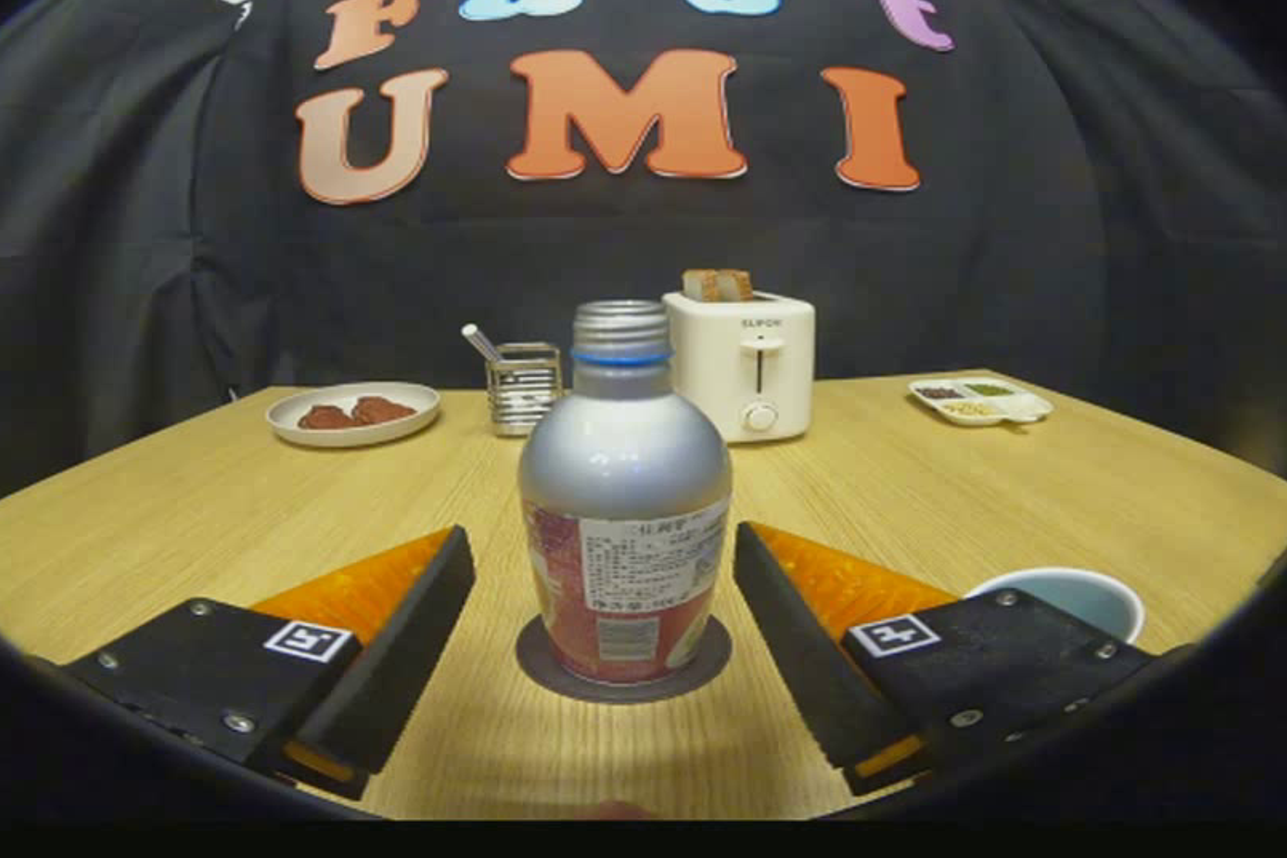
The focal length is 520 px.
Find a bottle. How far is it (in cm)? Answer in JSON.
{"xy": [627, 457], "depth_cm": 15.6}
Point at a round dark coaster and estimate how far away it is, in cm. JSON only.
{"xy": [534, 646], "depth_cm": 22.1}
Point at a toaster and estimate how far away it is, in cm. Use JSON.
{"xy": [741, 337], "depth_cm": 47.5}
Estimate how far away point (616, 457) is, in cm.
15.7
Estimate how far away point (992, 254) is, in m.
0.736
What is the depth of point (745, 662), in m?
0.198
